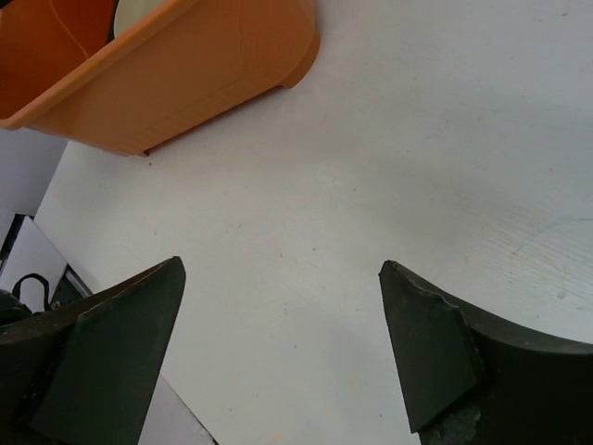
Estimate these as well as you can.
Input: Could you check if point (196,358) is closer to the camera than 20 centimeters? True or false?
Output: False
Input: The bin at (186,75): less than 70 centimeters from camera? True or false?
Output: True
